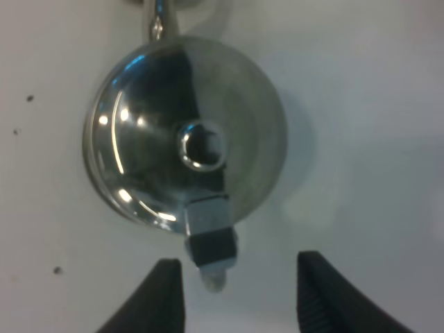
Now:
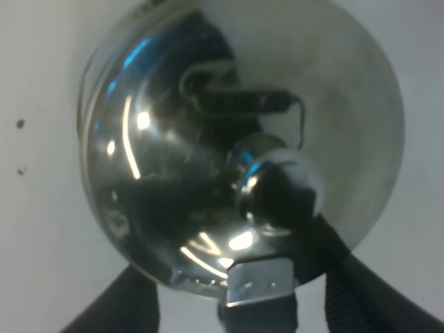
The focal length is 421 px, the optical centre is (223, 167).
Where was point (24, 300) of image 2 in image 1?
out of view
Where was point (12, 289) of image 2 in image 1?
out of view
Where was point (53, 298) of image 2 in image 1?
out of view
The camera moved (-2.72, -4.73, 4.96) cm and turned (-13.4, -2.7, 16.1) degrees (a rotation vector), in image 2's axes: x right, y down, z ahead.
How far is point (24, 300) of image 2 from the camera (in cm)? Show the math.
In image 1: out of view, so can't triangulate
Depth: about 18.8 cm
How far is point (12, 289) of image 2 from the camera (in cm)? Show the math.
In image 1: out of view, so can't triangulate
Depth: about 18.6 cm
